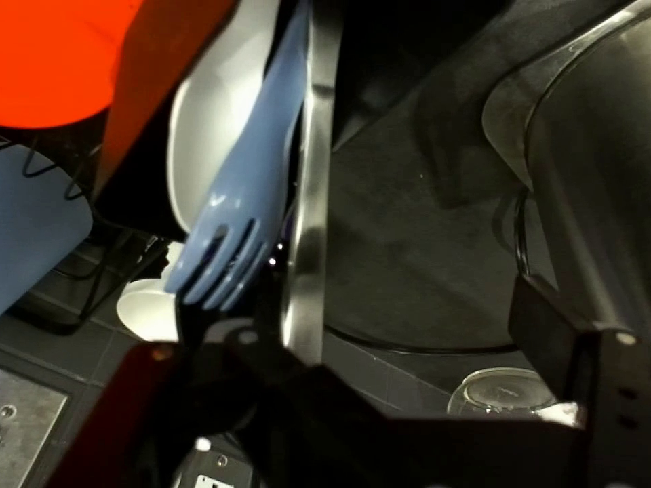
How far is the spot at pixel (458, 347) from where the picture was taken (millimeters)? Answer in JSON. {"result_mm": 526}
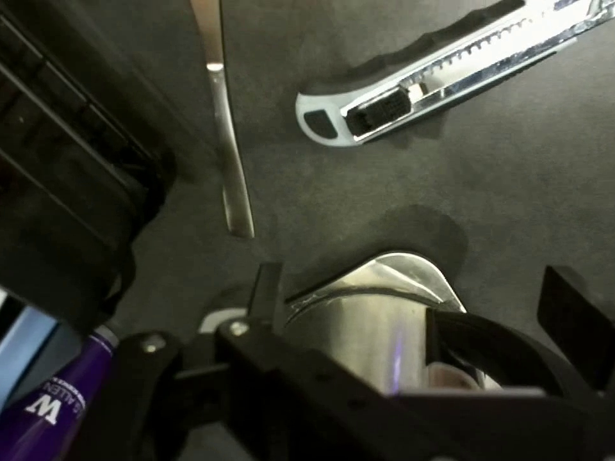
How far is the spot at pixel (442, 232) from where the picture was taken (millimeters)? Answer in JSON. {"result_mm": 300}
